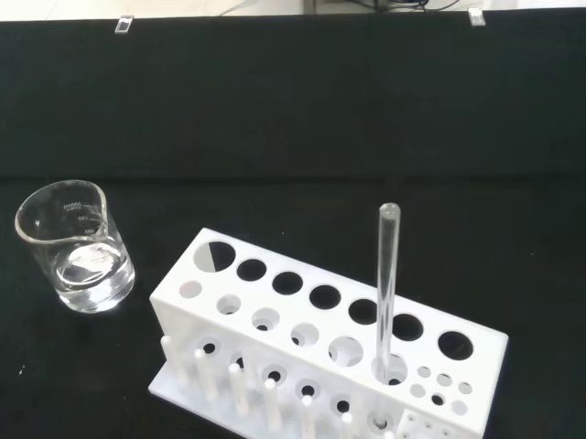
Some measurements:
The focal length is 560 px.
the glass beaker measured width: 67 millimeters
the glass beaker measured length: 113 millimeters
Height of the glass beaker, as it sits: 97 millimeters
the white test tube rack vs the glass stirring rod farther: The white test tube rack
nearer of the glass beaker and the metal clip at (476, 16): The glass beaker
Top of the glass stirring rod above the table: 248 millimeters
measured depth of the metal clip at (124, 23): 814 millimeters
